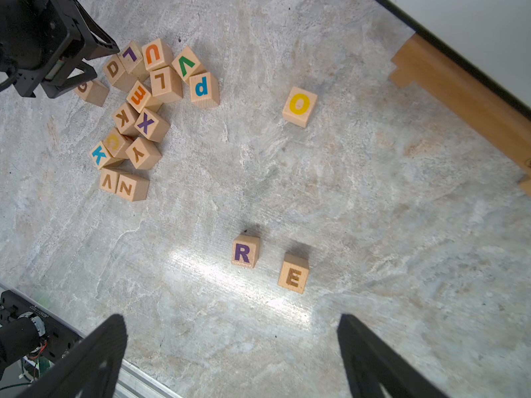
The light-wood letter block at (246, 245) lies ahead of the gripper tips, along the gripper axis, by 6.2 inches.
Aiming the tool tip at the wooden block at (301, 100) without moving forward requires 2.7 inches to the right and 2.7 inches up.
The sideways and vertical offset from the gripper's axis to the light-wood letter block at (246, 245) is 0.4 inches to the right and 3.2 inches down.
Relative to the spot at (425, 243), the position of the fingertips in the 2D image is lower.
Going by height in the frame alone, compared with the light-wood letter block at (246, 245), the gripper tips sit lower.
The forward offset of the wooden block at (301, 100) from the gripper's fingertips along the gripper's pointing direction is 7.9 inches.
